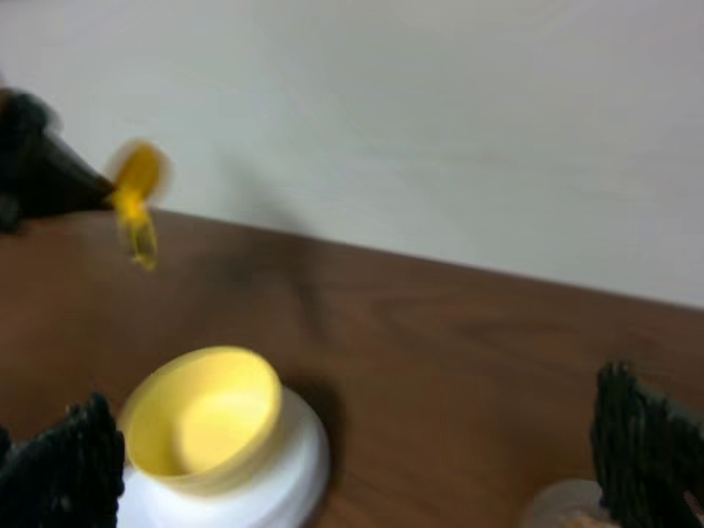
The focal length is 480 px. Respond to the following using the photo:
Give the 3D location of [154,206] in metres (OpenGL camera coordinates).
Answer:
(-0.351, 0.103, -0.836)

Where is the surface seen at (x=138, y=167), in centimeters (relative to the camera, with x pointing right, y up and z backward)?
(-18.8, 8.4, -41.3)

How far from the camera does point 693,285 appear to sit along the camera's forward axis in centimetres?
47.6

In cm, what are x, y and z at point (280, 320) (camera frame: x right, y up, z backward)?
(-8.3, -6.6, -55.4)

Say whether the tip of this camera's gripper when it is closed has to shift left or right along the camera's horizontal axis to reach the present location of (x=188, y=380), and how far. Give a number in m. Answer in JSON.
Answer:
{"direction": "left", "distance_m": 0.136}

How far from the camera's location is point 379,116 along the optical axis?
529mm

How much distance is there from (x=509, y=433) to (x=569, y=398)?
0.067 meters

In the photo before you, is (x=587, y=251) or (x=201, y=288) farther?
(x=201, y=288)

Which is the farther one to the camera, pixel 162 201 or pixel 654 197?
pixel 162 201

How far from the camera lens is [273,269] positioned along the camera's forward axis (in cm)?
63.9

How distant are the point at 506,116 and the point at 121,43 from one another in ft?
1.738

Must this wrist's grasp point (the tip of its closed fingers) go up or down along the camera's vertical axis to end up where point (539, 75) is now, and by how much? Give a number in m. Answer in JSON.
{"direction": "up", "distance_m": 0.205}

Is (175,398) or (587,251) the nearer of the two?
(175,398)

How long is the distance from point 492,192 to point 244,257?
1.144ft

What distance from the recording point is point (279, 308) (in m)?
0.571

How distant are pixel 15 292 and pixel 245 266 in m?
0.359

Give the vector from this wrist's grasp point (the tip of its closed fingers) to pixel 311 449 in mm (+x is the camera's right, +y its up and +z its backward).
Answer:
(-29, -110, -275)

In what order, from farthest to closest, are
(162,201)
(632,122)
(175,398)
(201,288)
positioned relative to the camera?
1. (162,201)
2. (201,288)
3. (632,122)
4. (175,398)

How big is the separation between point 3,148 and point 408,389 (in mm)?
384

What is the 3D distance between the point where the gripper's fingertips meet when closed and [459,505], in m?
0.312

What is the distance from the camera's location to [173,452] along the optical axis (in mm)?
377

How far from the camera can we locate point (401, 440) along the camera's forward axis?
407 mm

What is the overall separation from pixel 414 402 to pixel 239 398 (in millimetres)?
157

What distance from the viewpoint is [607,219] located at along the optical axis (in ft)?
1.565

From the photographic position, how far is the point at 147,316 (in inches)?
23.50

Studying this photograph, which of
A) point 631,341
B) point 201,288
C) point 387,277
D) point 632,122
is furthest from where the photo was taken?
point 201,288

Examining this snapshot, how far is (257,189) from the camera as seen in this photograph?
2.244 ft
